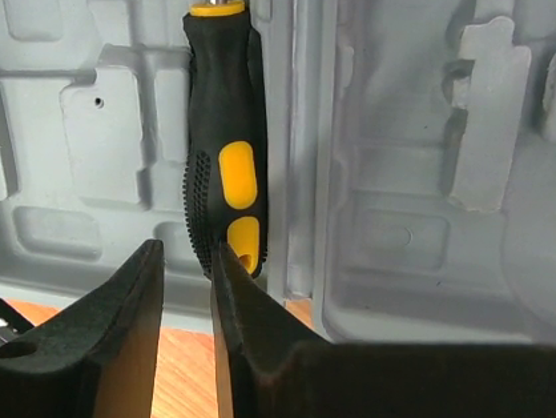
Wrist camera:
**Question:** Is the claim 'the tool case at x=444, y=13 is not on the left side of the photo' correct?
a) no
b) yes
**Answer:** b

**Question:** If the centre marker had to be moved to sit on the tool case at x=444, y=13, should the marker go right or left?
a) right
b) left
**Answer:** a

